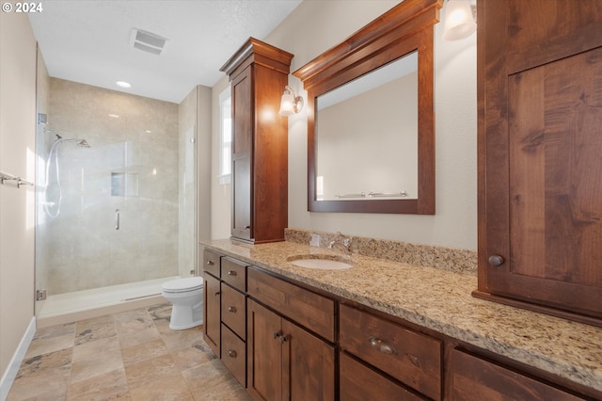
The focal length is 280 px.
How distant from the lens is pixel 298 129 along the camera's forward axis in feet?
6.98

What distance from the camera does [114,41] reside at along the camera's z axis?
256 centimetres

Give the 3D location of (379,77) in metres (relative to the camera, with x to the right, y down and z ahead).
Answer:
(0.44, -0.69, 1.55)

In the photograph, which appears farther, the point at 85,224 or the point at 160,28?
the point at 85,224

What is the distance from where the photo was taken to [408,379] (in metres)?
0.77

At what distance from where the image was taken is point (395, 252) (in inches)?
55.1

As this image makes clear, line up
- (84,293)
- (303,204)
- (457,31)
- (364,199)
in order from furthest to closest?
(84,293) → (303,204) → (364,199) → (457,31)

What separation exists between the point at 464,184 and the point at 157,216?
4028 mm

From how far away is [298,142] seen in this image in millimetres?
2129

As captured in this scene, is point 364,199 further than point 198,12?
No

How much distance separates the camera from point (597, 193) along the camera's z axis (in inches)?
25.5

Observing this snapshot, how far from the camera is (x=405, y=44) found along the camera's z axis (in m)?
1.39

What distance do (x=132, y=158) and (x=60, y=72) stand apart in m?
1.20

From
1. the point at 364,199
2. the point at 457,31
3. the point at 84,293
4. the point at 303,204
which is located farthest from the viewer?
the point at 84,293

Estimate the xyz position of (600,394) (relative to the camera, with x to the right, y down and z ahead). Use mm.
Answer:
(542, 352, 498)

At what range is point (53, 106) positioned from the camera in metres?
3.33

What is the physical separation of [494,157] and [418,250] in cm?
62

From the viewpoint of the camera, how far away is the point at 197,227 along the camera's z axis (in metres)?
3.50

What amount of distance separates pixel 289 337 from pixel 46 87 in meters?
3.91

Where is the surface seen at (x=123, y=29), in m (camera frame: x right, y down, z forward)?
(-1.54, -1.48, 2.39)

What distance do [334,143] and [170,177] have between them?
3192 millimetres

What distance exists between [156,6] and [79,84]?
2189mm

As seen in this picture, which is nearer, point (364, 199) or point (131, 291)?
point (364, 199)
